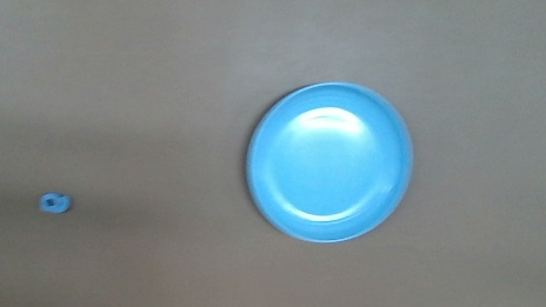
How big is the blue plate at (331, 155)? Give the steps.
Actual size ≈ 20.2 cm
Edges: (247, 162), (412, 162)
Size in the image = 412 - 247 = 165 px
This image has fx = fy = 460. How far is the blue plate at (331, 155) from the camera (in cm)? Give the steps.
Distance = focal length * actual size / size in the image = 460 * 20.2 / 165 = 56.3 cm
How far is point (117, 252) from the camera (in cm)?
60.1
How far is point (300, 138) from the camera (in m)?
0.564
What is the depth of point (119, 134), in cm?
56.7
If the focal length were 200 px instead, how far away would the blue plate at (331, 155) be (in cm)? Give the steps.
Distance = focal length * actual size / size in the image = 200 * 20.2 / 165 = 24.5 cm
